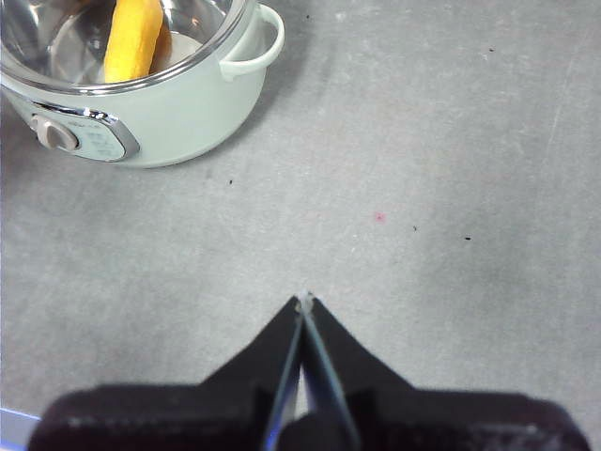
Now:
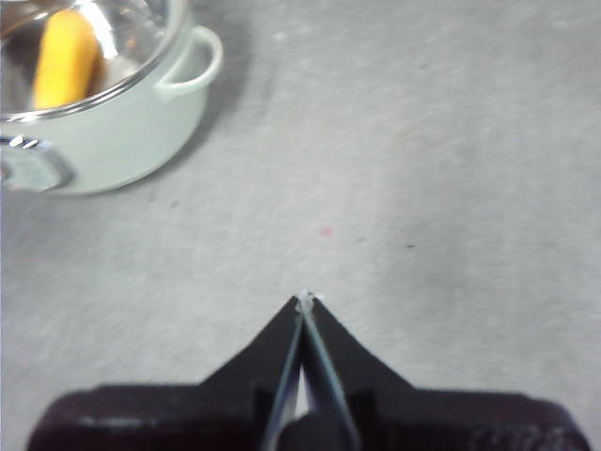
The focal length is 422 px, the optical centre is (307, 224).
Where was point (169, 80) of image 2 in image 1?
[232, 58]
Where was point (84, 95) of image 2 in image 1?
[150, 72]
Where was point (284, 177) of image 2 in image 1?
[339, 160]
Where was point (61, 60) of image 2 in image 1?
[131, 36]
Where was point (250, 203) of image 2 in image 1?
[303, 185]
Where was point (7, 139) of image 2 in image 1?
[77, 111]
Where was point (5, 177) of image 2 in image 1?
[75, 146]
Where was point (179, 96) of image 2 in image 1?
[242, 74]
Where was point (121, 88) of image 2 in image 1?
[188, 64]
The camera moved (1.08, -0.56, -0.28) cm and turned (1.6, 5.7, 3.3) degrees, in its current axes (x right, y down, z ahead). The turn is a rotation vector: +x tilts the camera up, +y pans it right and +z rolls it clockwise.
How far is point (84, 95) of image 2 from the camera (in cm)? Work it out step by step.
Same point in image 1: (150, 72)
Lens distortion: small
With the camera's turn undone = (150, 72) rotated by (-1.6, -5.7, -3.3) degrees = (93, 90)
Parallax in x = 93 - 84 = 9 px, too small to triangulate
Estimated depth: about 41.7 cm
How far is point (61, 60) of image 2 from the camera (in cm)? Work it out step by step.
Same point in image 1: (131, 36)
Lens distortion: small
With the camera's turn undone = (131, 36) rotated by (-1.6, -5.7, -3.3) degrees = (71, 53)
Parallax in x = 71 - 61 = 10 px
Pixels from centre = 71 - 307 = -236 px
Depth = (focal length * move right - pixels from centre * move ahead) / parallax = (422 * 1.08 - (-236) * (-0.28)) / 10 = (455.76 - 66.08) / 10 = 389.68 / 10 = 39.0 cm
